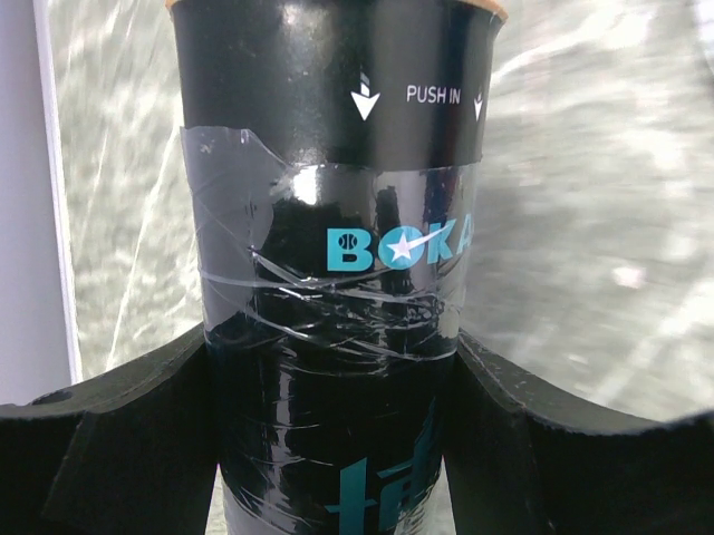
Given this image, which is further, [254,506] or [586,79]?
[586,79]

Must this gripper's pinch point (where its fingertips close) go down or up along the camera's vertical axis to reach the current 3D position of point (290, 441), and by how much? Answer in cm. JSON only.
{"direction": "down", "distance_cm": 1.7}

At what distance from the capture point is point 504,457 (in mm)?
79

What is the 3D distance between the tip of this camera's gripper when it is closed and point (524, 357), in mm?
127

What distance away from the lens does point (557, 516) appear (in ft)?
0.211

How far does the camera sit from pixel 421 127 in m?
0.073

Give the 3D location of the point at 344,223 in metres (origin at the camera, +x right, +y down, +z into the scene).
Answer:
(-0.002, -0.008, 0.074)

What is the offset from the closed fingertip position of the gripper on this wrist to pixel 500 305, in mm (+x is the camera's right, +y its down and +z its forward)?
(82, 1, 79)

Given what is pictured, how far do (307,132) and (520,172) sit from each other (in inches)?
7.02

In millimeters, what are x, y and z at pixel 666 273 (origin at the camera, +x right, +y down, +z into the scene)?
(152, 2, 212)

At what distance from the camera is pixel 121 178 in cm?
26.5

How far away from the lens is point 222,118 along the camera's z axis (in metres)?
0.074

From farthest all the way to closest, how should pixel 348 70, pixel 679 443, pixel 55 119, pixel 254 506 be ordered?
pixel 55 119 > pixel 254 506 > pixel 348 70 > pixel 679 443

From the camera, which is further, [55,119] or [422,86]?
[55,119]

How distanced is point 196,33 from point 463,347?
0.089 meters

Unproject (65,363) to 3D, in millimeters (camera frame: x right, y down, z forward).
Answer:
(-194, 63, 289)

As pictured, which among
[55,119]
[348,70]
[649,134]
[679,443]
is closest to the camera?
[679,443]

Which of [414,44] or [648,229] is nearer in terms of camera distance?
[414,44]

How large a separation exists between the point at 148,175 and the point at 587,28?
0.249 meters

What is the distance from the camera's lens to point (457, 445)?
4.49 inches

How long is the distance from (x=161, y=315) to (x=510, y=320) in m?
0.205

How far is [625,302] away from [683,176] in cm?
6.5

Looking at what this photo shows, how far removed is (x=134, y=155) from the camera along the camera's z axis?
261mm

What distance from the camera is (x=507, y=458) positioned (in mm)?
79

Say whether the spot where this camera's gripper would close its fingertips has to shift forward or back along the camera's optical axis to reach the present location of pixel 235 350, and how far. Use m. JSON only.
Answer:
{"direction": "back", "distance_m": 0.060}

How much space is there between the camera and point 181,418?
0.314 ft

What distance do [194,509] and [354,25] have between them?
0.110 metres
